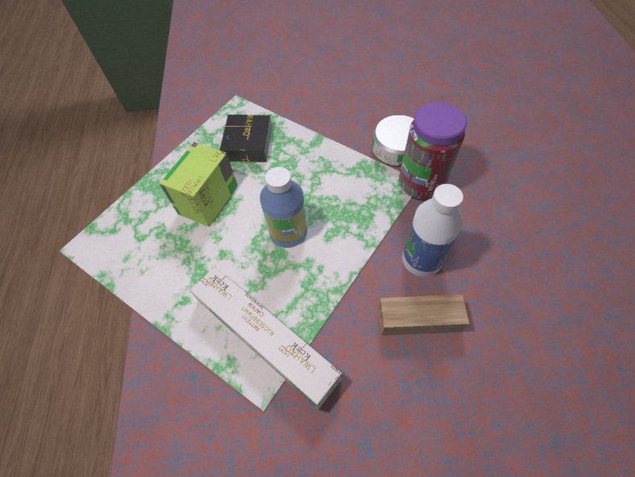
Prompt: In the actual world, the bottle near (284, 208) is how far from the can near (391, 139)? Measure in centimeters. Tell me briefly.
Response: Somewhere around 23.6 cm.

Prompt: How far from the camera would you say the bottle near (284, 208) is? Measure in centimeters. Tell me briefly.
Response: I'd estimate 47.7 cm.

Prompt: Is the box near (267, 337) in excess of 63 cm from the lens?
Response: nope

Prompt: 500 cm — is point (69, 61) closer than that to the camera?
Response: yep

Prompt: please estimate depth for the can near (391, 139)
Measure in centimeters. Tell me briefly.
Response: Maybe 60.8 cm.

